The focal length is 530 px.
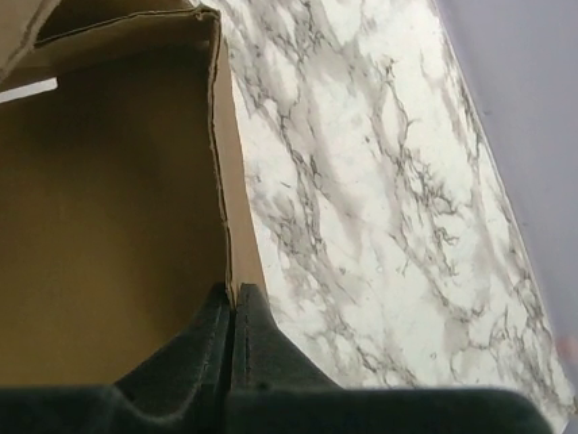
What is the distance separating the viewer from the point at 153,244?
200mm

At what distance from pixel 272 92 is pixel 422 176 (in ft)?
0.543

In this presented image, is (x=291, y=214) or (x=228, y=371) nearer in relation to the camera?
(x=228, y=371)

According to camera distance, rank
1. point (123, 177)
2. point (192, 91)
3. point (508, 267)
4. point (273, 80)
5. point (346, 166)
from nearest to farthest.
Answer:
point (192, 91), point (123, 177), point (273, 80), point (346, 166), point (508, 267)

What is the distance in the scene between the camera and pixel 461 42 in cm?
49.1

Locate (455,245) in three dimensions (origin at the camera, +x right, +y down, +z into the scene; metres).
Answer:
(0.151, 0.026, 0.488)

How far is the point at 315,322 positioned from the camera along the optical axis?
0.387 meters

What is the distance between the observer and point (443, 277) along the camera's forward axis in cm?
47.8

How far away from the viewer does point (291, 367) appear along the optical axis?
86 mm

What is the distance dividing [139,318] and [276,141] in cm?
19.3

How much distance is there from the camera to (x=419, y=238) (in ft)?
1.501

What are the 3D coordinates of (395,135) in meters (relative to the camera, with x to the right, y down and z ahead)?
(0.086, -0.066, 0.441)

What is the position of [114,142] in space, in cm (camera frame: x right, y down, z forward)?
(-6.6, -2.8, 19.6)

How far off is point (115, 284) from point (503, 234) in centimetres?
43.2

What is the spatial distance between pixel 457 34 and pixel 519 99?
8.1 centimetres

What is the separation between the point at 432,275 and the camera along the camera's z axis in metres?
0.468

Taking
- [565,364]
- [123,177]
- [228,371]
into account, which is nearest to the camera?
[228,371]

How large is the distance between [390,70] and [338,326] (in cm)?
21.0

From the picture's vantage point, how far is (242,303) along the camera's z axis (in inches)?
4.85

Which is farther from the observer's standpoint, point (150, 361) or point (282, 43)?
point (282, 43)

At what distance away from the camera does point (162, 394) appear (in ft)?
0.239

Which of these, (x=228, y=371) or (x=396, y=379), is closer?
(x=228, y=371)

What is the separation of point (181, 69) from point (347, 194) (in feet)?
0.812
